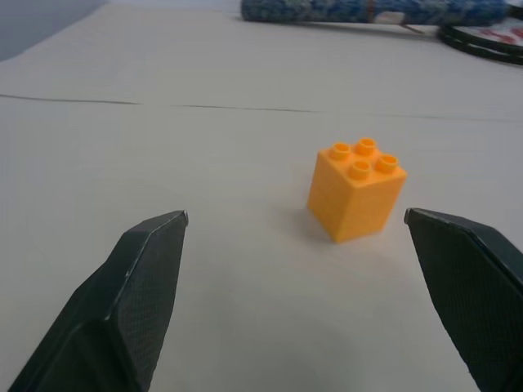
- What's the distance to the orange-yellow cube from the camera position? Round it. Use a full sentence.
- From the lens, the orange-yellow cube is about 0.14m away.
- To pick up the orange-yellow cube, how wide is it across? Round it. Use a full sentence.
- The span of the orange-yellow cube from edge to edge is 0.04m.
